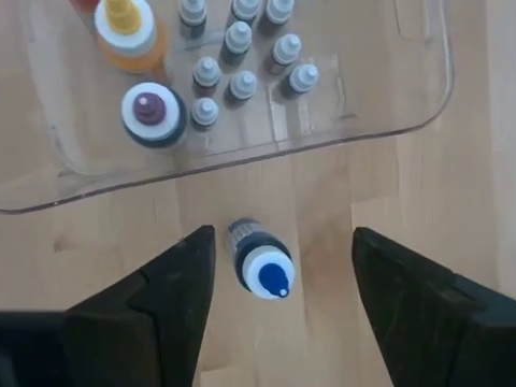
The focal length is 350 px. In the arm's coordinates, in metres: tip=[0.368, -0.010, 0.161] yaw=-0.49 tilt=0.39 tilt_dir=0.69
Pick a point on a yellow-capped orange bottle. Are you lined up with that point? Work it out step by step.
Yellow-capped orange bottle: at (131, 30)
Where the gripper would land: (233, 217)
Gap right in the image ~ -0.059 m
Gap up in the image ~ 0.096 m
Image right, in the arm's axes = (cos(yaw), sin(yaw)) = (cos(-0.49), sin(-0.49)) = (0.882, -0.471)
Image up, in the arm's axes = (-sin(yaw), cos(yaw)) = (0.471, 0.882)
Move = gap right * image right + gap up * image up = -0.059 * (0.882, -0.471) + 0.096 * (0.471, 0.882) = (-0.007, 0.112) m
Goal = tip + move = (0.368, -0.010) + (-0.007, 0.112) = (0.361, 0.102) m
Distance to move = sqrt((-0.007)**2 + 0.112**2) = 0.112 m
Lined up (within 0.02 m)? 0.112 >= 0.02, so no
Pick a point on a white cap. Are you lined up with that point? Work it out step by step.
White cap: at (208, 71)
Where the gripper would land: (233, 217)
Gap right in the image ~ -0.022 m
Gap up in the image ~ 0.101 m
Image right, in the arm's axes = (cos(yaw), sin(yaw)) = (cos(-0.49), sin(-0.49)) = (0.882, -0.471)
Image up, in the arm's axes = (-sin(yaw), cos(yaw)) = (0.471, 0.882)
Move = gap right * image right + gap up * image up = -0.022 * (0.882, -0.471) + 0.101 * (0.471, 0.882) = (0.028, 0.099) m
Goal = tip + move = (0.368, -0.010) + (0.028, 0.099) = (0.396, 0.089) m
Distance to move = sqrt(0.028**2 + 0.099**2) = 0.103 m
Lined up (within 0.02 m)? 0.103 >= 0.02, so no
